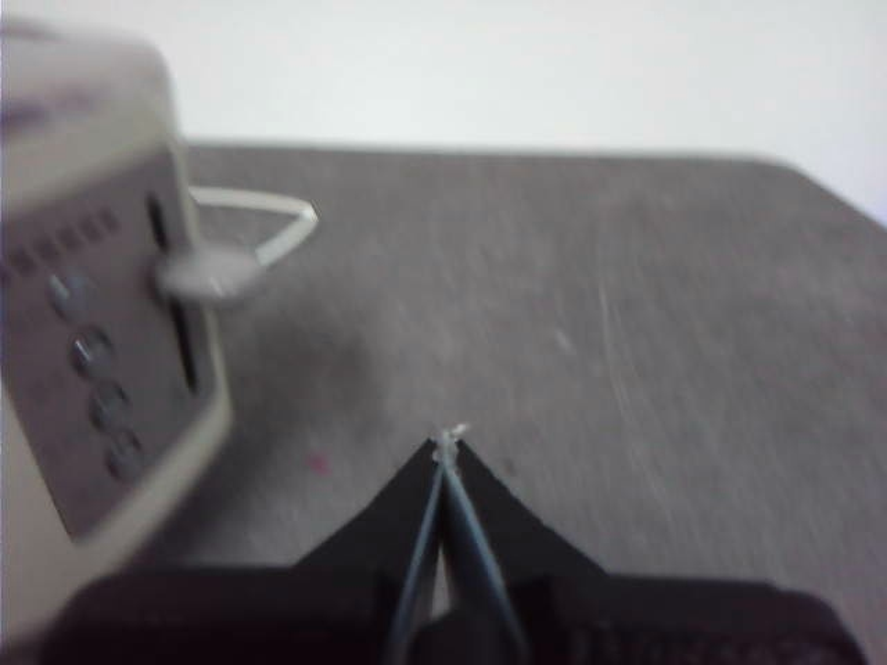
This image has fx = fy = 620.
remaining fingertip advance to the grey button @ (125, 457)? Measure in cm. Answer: Approx. 6.4 centimeters
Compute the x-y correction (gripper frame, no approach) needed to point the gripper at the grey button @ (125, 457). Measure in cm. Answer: 10.9 centimeters to the left and 4.2 centimeters down
